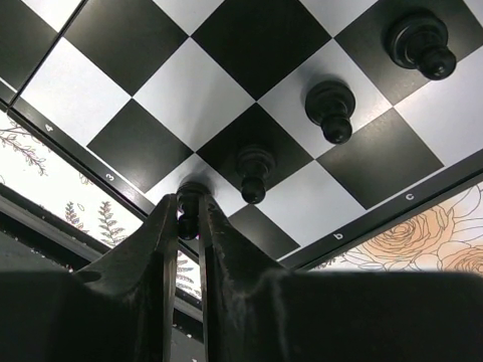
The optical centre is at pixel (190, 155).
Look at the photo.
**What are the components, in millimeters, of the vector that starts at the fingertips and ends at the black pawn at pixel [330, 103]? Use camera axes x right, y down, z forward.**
46, -36, -26

